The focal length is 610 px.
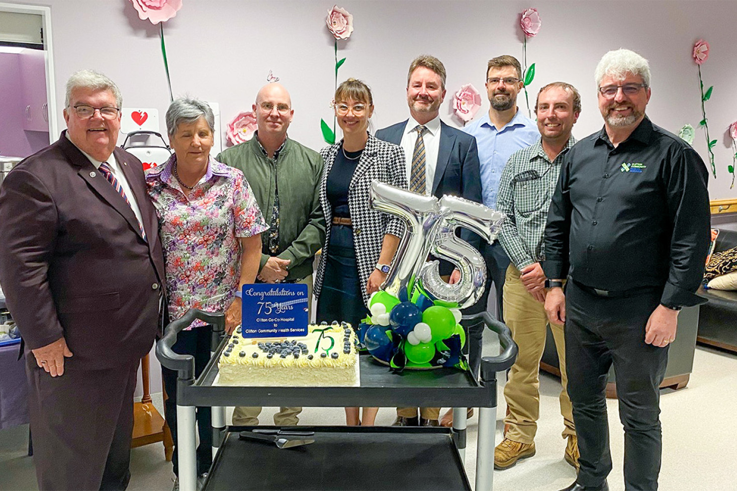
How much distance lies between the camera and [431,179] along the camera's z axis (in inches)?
107

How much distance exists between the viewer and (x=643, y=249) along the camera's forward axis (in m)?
1.97

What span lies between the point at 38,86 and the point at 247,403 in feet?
9.09

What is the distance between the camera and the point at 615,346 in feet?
6.80

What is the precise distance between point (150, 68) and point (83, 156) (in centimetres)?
153

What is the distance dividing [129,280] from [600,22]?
4143 mm

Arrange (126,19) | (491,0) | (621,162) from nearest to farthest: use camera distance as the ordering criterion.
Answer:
(621,162) → (126,19) → (491,0)

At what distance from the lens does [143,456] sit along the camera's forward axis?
279 centimetres

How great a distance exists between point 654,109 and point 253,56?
3.49 metres

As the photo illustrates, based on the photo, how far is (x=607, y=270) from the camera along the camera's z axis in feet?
6.63

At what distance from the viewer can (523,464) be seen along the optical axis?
274cm

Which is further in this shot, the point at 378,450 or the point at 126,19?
the point at 126,19

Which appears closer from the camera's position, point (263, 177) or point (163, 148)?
point (263, 177)

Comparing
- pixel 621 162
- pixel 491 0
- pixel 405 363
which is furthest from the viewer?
pixel 491 0

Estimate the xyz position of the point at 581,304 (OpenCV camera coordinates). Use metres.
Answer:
(0.74, 0.21, 2.14)

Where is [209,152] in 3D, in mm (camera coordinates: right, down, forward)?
(-546, -321, 2109)

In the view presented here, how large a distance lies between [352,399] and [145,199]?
42.8 inches

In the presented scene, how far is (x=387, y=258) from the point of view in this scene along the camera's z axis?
2352mm

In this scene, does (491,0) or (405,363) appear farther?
(491,0)

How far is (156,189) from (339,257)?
0.76m

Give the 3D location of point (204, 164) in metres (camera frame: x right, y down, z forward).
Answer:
(-0.56, -0.28, 2.11)

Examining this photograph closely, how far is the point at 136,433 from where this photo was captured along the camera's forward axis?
2701 mm

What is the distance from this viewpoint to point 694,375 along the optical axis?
394 cm
